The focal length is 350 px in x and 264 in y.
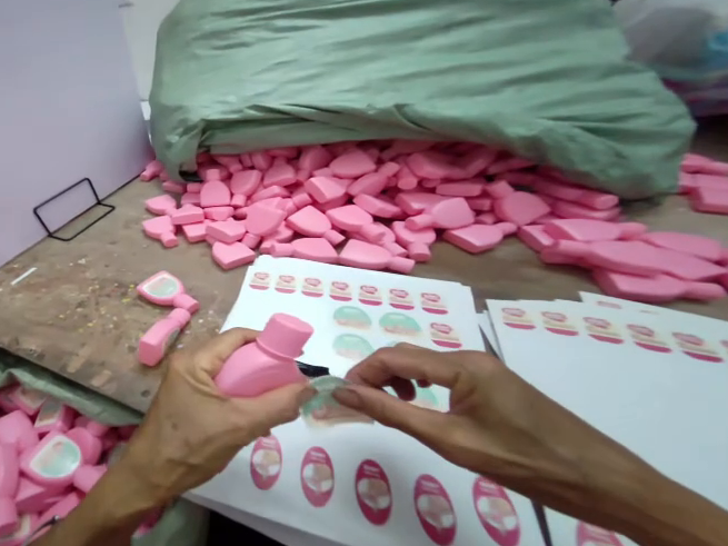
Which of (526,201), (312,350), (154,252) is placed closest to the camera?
(312,350)

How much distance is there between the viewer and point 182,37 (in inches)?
22.36

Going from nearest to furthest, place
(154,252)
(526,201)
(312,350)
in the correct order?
(312,350) → (154,252) → (526,201)

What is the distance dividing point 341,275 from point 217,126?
14.16 inches

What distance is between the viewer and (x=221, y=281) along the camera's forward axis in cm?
47.8

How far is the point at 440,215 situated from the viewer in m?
0.615

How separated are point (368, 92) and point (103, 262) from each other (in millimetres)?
574

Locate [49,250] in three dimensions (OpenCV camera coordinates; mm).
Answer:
(-502, -37, 442)

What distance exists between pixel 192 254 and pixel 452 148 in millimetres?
494

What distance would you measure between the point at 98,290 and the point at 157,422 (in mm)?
354

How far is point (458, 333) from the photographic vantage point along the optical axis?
1.576 ft

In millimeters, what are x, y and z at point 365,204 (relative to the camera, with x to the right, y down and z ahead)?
(4, -139, 591)

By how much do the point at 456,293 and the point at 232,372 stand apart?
1.226 feet

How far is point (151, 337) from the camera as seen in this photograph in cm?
33.0

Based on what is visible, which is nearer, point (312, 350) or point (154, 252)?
point (312, 350)

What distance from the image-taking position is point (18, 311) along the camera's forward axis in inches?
13.74

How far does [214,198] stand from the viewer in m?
0.569

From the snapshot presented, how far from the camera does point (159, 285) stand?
0.413m

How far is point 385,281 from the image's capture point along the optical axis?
52.1 cm

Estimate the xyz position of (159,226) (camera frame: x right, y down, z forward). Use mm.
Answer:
(-310, -95, 507)

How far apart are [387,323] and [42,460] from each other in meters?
0.425
